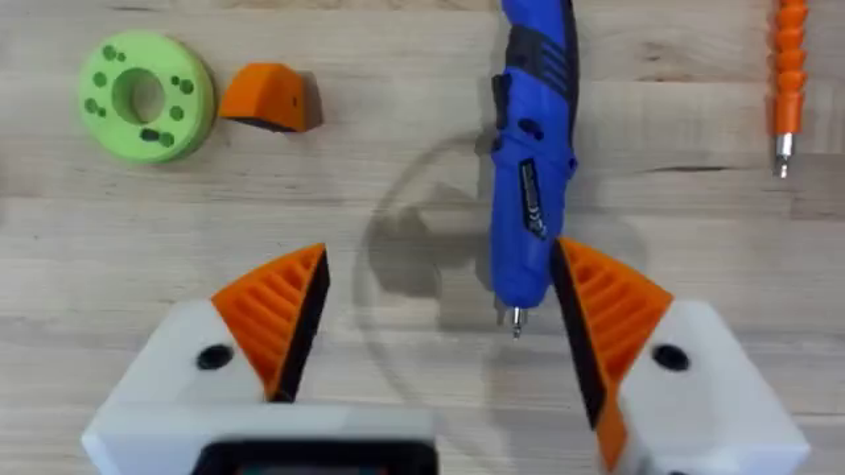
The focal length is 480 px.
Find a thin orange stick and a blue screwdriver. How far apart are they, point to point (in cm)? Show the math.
Thin orange stick: at (788, 79), depth ≈ 31.3 cm
Blue screwdriver: at (536, 157), depth ≈ 29.9 cm
Gap across the image ≈ 17.5 cm
Depth gap = 31.3 - 29.9 = 1.4 cm
Total distance = √(gap across the image² + depth gap²) = √(17.5² + 1.4²) = 17.6 cm
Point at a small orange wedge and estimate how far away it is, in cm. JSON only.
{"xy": [264, 98], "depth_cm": 27.3}
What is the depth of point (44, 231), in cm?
36.7
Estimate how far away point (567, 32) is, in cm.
29.8
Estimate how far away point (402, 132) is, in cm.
34.3
